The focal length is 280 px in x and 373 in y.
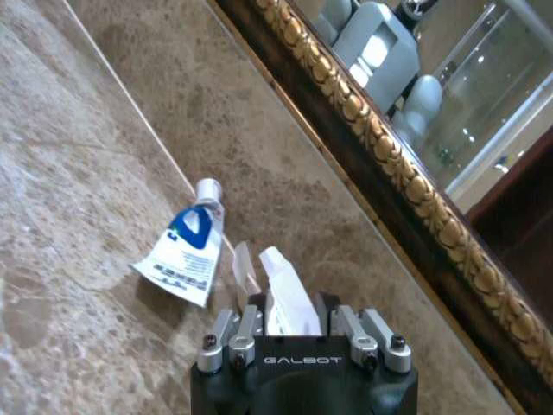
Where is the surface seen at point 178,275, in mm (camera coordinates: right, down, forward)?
(-73, 34, 202)

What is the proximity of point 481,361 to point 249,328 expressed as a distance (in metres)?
0.237

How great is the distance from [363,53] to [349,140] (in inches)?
33.89

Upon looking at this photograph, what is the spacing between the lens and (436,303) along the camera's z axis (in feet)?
0.856

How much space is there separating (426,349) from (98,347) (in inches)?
10.43

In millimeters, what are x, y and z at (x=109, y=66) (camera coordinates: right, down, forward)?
(-206, -132, 339)

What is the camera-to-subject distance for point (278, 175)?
291mm

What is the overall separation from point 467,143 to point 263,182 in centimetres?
204.0

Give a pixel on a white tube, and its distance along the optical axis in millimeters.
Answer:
[192, 245], 252 millimeters

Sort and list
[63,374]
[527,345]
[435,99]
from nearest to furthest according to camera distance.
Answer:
[63,374]
[527,345]
[435,99]

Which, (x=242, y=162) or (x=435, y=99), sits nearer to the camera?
(x=242, y=162)

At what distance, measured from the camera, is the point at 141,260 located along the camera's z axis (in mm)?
208

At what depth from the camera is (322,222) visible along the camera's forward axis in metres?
0.282

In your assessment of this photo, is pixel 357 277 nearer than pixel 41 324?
No

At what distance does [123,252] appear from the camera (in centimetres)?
20.0

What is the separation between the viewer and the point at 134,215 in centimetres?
22.9

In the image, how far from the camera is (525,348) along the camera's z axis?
0.764 feet

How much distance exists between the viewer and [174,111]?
1.048 ft

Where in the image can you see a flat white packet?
[285,303]
